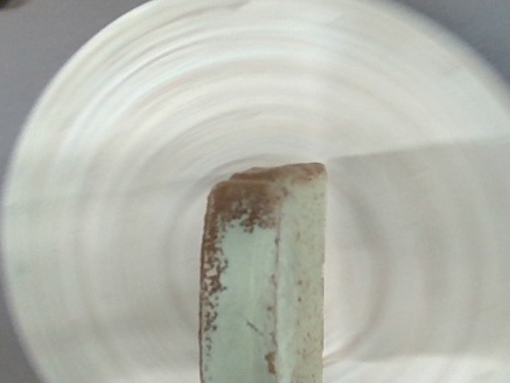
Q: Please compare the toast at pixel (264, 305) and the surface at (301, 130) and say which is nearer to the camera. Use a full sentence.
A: Comparing the toast at pixel (264, 305) with the surface at (301, 130), the nearer to the camera is the toast at pixel (264, 305).
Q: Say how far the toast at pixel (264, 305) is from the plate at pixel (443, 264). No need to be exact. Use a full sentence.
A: The vector from the toast at pixel (264, 305) to the plate at pixel (443, 264) has a length of 18 cm.
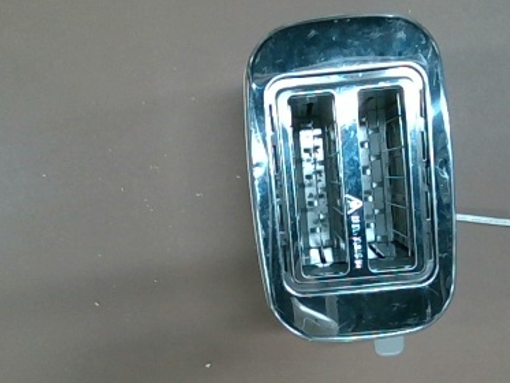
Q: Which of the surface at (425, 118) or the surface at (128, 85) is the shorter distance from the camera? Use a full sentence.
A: Between the surface at (425, 118) and the surface at (128, 85), the lens is nearest to the surface at (425, 118).
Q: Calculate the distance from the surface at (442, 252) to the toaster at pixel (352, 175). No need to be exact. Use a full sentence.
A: The actual distance between the surface at (442, 252) and the toaster at pixel (352, 175) is close to 9 cm.
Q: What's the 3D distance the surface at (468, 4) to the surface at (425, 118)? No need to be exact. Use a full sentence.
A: The direct distance between the surface at (468, 4) and the surface at (425, 118) works out to 24 cm.
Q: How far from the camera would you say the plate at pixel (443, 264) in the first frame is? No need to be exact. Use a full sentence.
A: In camera coordinates, the plate at pixel (443, 264) in the first frame has a depth of 27 cm.
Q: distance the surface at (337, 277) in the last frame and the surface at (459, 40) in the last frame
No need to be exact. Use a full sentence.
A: The distance of the surface at (337, 277) in the last frame from the surface at (459, 40) in the last frame is about 32 cm.
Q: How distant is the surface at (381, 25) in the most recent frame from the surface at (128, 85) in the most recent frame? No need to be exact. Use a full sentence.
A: The surface at (128, 85) in the most recent frame and the surface at (381, 25) in the most recent frame are 30 cm apart.
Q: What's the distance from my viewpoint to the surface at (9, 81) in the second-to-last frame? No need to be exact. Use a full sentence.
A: As far as I can tell, the surface at (9, 81) in the second-to-last frame is 33 cm from the camera.
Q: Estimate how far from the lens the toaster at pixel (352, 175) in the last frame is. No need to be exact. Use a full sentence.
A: The toaster at pixel (352, 175) in the last frame has a depth from the camera of 40 cm.
